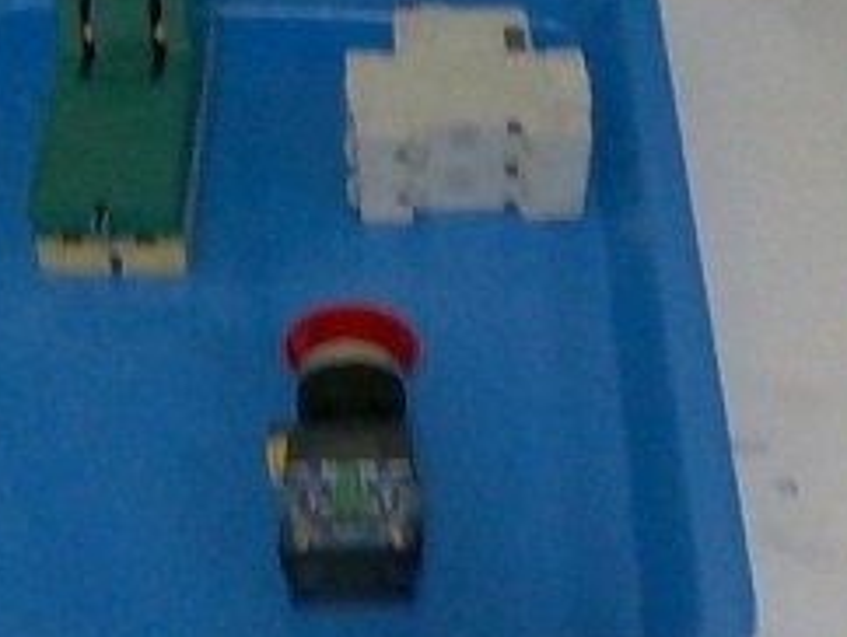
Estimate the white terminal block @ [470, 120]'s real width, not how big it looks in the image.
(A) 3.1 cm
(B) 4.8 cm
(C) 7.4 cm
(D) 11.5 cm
(C)
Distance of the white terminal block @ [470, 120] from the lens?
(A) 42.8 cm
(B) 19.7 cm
(A)
